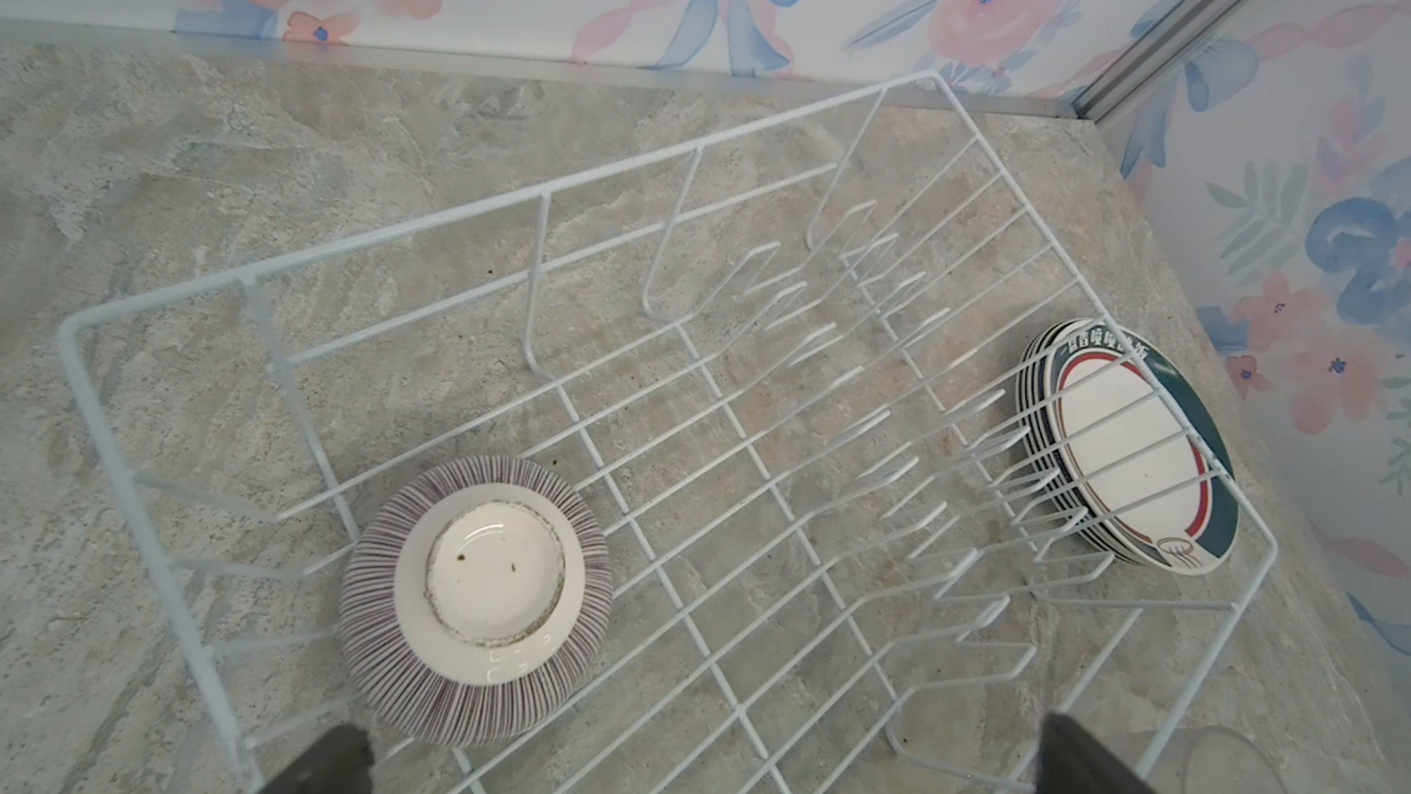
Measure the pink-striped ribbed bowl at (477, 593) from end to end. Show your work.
Real size ≈ 9.9 cm
Opposite edges: (400, 491), (551, 711)
Size in pixels = √((551 - 400)² + (711 - 491)²) = 267 px
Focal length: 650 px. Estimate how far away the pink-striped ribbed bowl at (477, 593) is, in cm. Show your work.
Distance = focal length · real size / size in pixels = 650 · 9.9 / 267 = 24.1 cm
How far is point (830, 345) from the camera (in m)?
0.448
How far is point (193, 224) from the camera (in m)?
0.322
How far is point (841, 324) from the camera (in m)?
0.460
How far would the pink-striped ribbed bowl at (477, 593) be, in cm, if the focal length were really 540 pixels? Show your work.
Distance = focal length · real size / size in pixels = 540 · 9.9 / 267 = 20.0 cm
